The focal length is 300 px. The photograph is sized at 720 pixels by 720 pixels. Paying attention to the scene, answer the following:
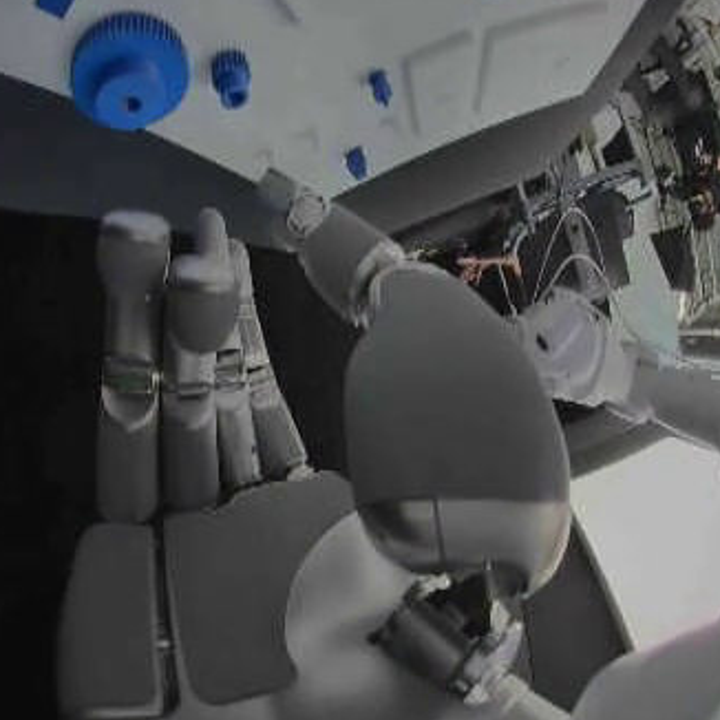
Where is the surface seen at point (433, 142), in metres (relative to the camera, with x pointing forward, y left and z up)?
(0.297, -0.090, 0.194)

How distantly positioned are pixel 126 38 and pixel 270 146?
0.15 meters

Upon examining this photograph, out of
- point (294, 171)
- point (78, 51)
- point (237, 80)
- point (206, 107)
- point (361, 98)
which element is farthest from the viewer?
point (294, 171)

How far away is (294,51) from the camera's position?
0.13 meters

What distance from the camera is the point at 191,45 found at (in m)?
0.09

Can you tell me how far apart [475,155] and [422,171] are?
90mm

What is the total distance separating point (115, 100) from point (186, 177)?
147 millimetres

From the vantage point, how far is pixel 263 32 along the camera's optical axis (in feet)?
0.35

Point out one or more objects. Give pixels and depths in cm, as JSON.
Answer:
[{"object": "tiny blue gear", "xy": [230, 76], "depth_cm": 10.9}]

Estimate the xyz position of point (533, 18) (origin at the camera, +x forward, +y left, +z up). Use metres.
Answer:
(0.134, -0.133, 0.181)

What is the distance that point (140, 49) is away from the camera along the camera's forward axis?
0.239 feet

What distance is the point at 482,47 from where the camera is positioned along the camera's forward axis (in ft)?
0.52

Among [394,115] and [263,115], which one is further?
[394,115]

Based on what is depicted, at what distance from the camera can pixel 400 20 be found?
126 millimetres

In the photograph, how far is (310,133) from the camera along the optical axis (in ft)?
0.70

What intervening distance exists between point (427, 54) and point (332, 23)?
0.252 ft

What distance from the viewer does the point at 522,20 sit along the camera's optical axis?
0.14 m

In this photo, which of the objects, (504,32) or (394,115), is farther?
(394,115)
